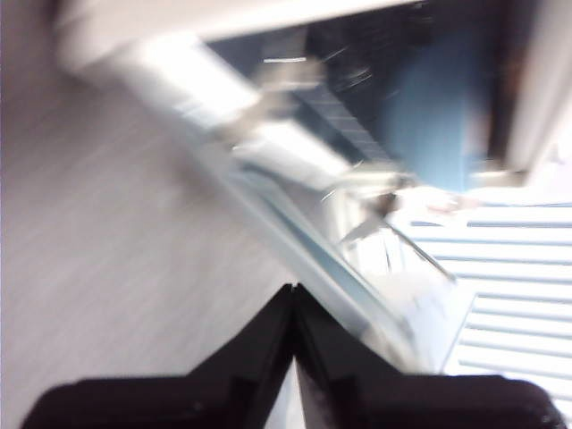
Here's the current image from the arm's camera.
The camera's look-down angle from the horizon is 28 degrees.
